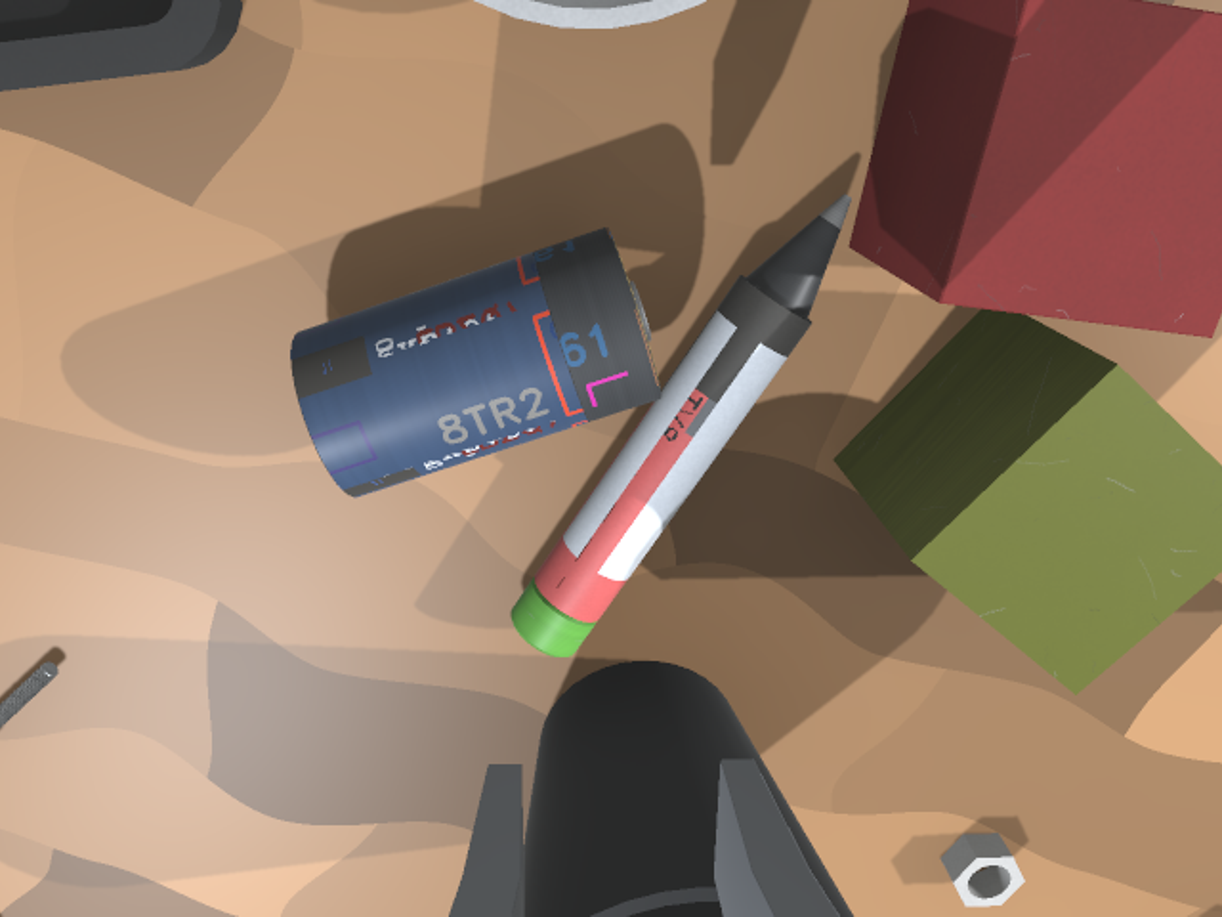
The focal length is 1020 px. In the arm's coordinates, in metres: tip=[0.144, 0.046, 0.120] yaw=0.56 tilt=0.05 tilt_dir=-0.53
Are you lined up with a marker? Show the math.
Marker: at (676, 440)
Going straight down, the gripper lands at: (570, 485)
Offset right in the image ~ 0.020 m
Offset up in the image ~ 0.016 m
Image right, in the arm's axes = (cos(yaw), sin(yaw)) = (cos(0.56), sin(0.56)) = (0.847, 0.531)
Image up, in the arm's axes = (-sin(yaw), cos(yaw)) = (-0.531, 0.847)
Move = offset right * image right + offset up * image up = 0.020 * (0.847, 0.531) + 0.016 * (-0.531, 0.847) = (0.008, 0.024) m
New position = tip + move = (0.144, 0.046) + (0.008, 0.024) = (0.152, 0.070) m
Length of the move = sqrt(0.008**2 + 0.024**2) = 0.025 m
Lined up (within 0.02 m)? 0.025 >= 0.02, so no
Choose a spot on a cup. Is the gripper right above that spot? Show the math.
Cup: at (638, 797)
Going straight down, the gripper lands at: (570, 485)
Offset right in the image ~ 0.010 m
Offset up in the image ~ -0.039 m
Image right, in the arm's axes = (cos(yaw), sin(yaw)) = (cos(0.56), sin(0.56)) = (0.847, 0.531)
Image up, in the arm's axes = (-sin(yaw), cos(yaw)) = (-0.531, 0.847)
Move = offset right * image right + offset up * image up = 0.010 * (0.847, 0.531) + (-0.039) * (-0.531, 0.847) = (0.029, -0.028) m
New position = tip + move = (0.144, 0.046) + (0.029, -0.028) = (0.173, 0.018) m
Length of the move = sqrt(0.029**2 + (-0.028)**2) = 0.040 m
Lined up (within 0.02 m)? 0.040 >= 0.02, so no
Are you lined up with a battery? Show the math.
Battery: at (474, 365)
Going straight down, the gripper lands at: (570, 485)
Offset right in the image ~ -0.018 m
Offset up in the image ~ 0.037 m
Image right, in the arm's axes = (cos(yaw), sin(yaw)) = (cos(0.56), sin(0.56)) = (0.847, 0.531)
Image up, in the arm's axes = (-sin(yaw), cos(yaw)) = (-0.531, 0.847)
Move = offset right * image right + offset up * image up = -0.018 * (0.847, 0.531) + 0.037 * (-0.531, 0.847) = (-0.035, 0.022) m
New position = tip + move = (0.144, 0.046) + (-0.035, 0.022) = (0.109, 0.068) m
Length of the move = sqrt((-0.035)**2 + 0.022**2) = 0.041 m
Lined up (within 0.02 m)? 0.041 >= 0.02, so no
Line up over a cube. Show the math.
Cube: at (1049, 493)
Going straight down, the gripper lands at: (570, 485)
Offset right in the image ~ 0.080 m
Offset up in the image ~ 0.016 m
Image right, in the arm's axes = (cos(yaw), sin(yaw)) = (cos(0.56), sin(0.56)) = (0.847, 0.531)
Image up, in the arm's axes = (-sin(yaw), cos(yaw)) = (-0.531, 0.847)
Move = offset right * image right + offset up * image up = 0.080 * (0.847, 0.531) + 0.016 * (-0.531, 0.847) = (0.059, 0.056) m
New position = tip + move = (0.144, 0.046) + (0.059, 0.056) = (0.203, 0.102) m
Length of the move = sqrt(0.059**2 + 0.056**2) = 0.081 m
Already lined up (within 0.02 m)? 0.081 >= 0.02, so no
